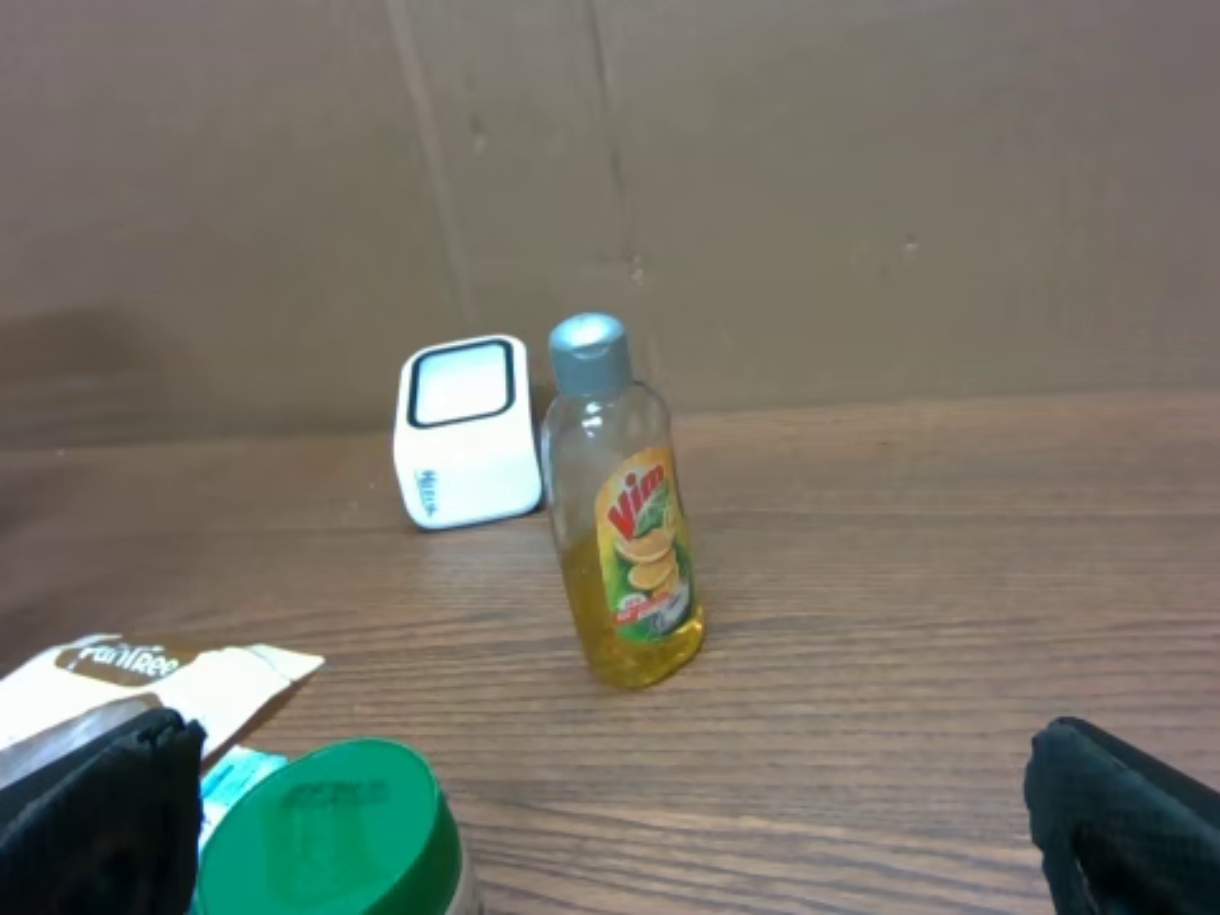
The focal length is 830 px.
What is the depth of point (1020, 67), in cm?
48.9
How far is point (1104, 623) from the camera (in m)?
0.360
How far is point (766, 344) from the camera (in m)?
0.604
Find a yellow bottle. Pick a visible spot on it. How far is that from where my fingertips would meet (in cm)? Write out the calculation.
Where the fingertips would meet: pixel (633, 757), depth: about 9.5 cm
Yellow bottle: pixel (606, 430), depth: about 33.0 cm
Ahead = object depth - fingertip depth = 33.0 - 9.5 = 23.5 cm
Right of the fingertips: about -1.1 cm
Down from the fingertips: about -4.4 cm
Distance = sqrt(ahead^2 + right^2 + down^2) = sqrt(23.5^2 + (-1.1)^2 + (-4.4)^2) = 23.9 cm
